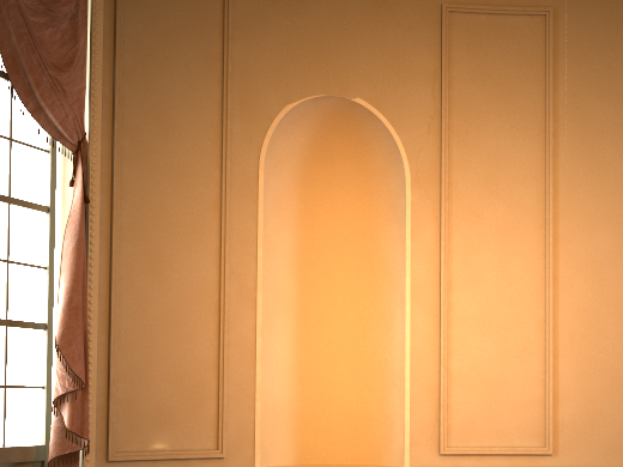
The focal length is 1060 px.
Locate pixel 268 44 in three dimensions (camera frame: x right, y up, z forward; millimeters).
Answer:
(-240, 1100, 6497)

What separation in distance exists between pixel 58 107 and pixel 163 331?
4.20 ft

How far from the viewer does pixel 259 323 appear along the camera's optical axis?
20.4ft

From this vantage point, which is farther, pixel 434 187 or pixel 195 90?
pixel 434 187

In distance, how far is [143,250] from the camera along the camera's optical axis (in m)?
5.92

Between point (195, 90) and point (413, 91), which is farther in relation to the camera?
point (413, 91)

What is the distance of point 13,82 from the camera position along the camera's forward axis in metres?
5.56

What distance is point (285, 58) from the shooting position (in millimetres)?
6527

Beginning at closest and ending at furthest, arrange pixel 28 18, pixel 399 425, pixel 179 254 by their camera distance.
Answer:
pixel 28 18
pixel 179 254
pixel 399 425

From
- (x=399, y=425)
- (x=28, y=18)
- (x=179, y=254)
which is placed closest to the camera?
(x=28, y=18)

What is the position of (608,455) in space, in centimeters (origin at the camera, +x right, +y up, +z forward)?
(182, -136, 631)

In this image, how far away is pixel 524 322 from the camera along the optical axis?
6.51 m

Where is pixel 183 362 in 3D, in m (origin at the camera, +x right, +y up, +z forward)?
(-0.71, -0.72, 5.97)

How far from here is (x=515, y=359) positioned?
648 centimetres

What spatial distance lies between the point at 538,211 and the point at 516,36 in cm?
112

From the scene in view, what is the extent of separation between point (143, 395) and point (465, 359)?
198 centimetres

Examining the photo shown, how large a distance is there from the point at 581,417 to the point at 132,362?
2720 millimetres

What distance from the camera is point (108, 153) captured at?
19.3 ft

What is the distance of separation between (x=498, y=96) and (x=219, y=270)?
209 centimetres

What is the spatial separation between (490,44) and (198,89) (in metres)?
1.88

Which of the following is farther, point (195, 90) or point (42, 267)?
point (195, 90)

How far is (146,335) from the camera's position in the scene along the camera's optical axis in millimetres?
5868

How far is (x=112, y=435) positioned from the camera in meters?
5.64
